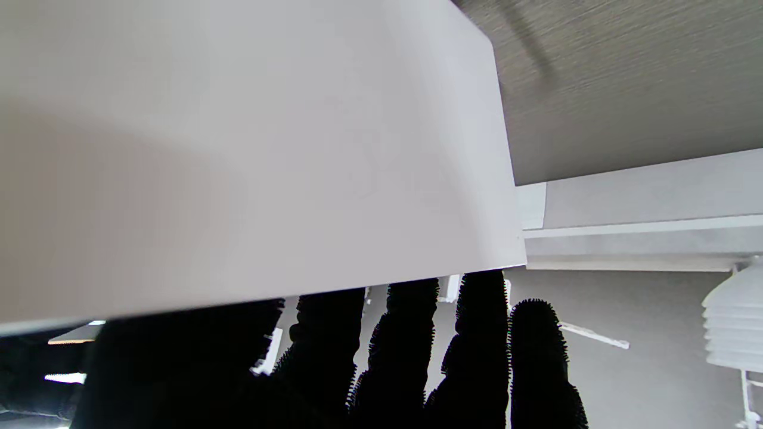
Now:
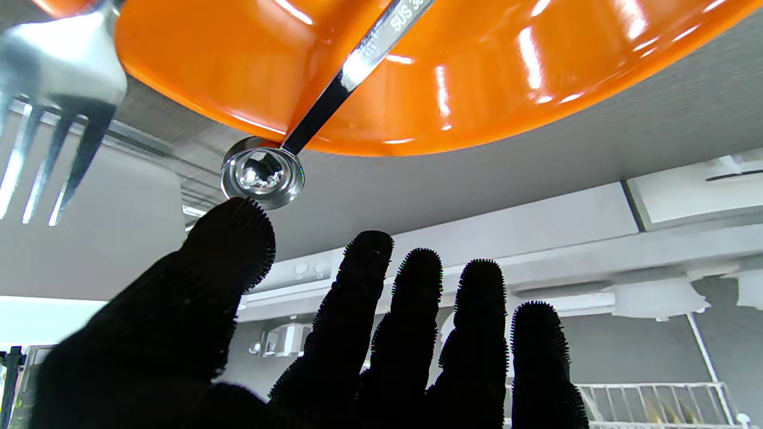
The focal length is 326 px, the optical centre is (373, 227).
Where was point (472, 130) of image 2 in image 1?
out of view
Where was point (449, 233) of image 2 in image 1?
[727, 173]
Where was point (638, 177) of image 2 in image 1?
out of view
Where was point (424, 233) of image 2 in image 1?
[674, 171]
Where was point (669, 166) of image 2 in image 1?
out of view
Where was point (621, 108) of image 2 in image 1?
out of view
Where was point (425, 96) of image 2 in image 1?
out of view
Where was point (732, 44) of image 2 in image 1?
out of view
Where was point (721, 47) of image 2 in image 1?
out of view
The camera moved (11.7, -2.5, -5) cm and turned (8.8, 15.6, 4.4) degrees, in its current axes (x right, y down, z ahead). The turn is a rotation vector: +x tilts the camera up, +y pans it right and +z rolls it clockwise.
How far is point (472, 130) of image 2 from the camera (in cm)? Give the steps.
Same point in image 1: out of view, so can't triangulate
Depth ~ 12.8 cm
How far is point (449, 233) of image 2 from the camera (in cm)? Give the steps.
Same point in image 1: (727, 173)
Lens distortion: too large to triangulate
Depth ~ 38.8 cm
